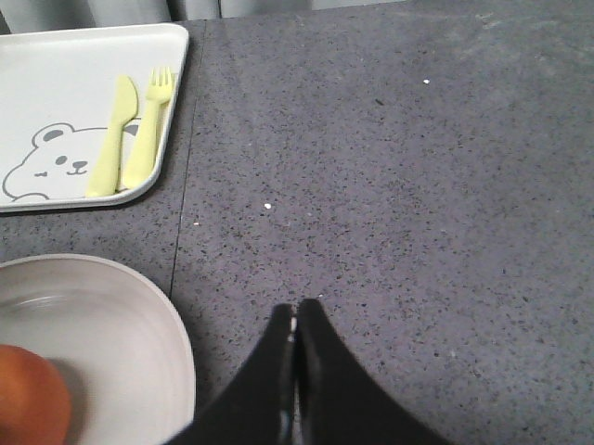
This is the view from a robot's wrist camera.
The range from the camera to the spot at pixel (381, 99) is 0.42m.
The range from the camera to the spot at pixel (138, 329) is 0.27m.
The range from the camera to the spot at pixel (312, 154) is 0.37m.
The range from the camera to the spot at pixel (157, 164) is 0.35m.
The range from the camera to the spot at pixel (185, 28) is 0.53m.
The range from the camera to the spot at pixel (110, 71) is 0.47m.
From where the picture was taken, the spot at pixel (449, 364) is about 0.25m away.
